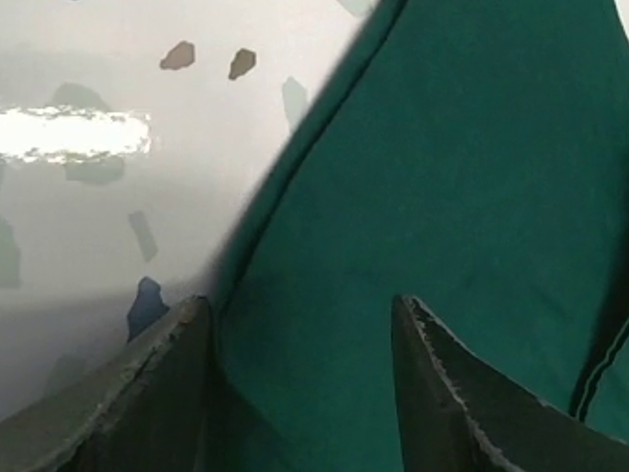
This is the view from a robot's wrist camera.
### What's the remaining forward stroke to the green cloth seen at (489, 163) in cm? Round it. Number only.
8

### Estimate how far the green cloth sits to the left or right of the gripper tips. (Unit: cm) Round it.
right 6

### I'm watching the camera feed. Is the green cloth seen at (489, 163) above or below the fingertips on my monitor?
above

